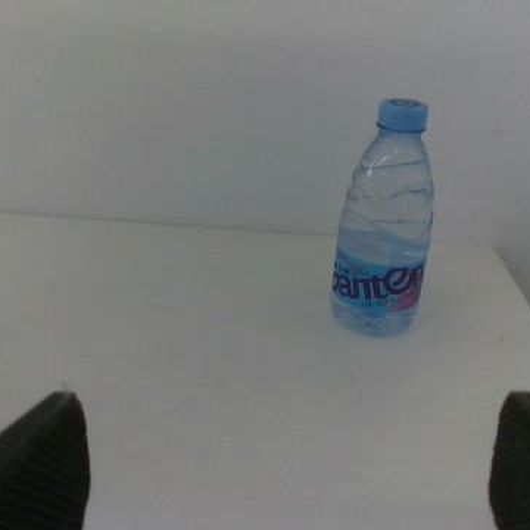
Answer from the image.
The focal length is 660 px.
(1) Is the breadth of the bottle smaller than 90 millimetres? Return a boolean.
Solution: True
(2) I'd like the real length of the bottle, please. Measure in mm. Spell it out.
Solution: One hundred sixty-eight millimetres.
